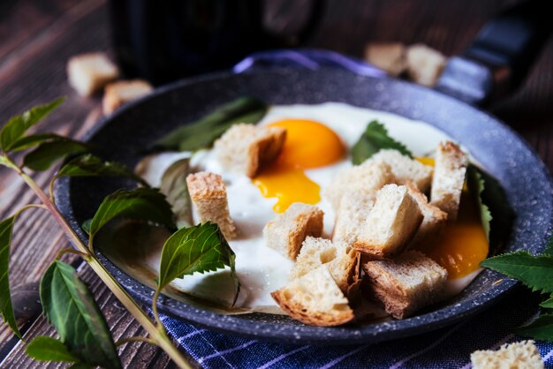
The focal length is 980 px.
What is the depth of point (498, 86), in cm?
54.8
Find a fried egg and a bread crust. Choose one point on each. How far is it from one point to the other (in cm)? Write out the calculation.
Fried egg: at (308, 184), depth ≈ 46.3 cm
Bread crust: at (211, 201), depth ≈ 41.7 cm
Gap across the image ≈ 4.3 cm
Depth gap = 46.3 - 41.7 = 4.6 cm
Distance = √(gap across the image² + depth gap²) = √(4.3² + 4.6²) = 6.3 cm
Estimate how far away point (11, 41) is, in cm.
65.4
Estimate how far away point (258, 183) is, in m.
0.461
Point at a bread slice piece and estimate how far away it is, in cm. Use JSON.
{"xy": [405, 282], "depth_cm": 38.1}
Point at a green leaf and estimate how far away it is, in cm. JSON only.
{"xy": [213, 124], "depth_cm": 50.4}
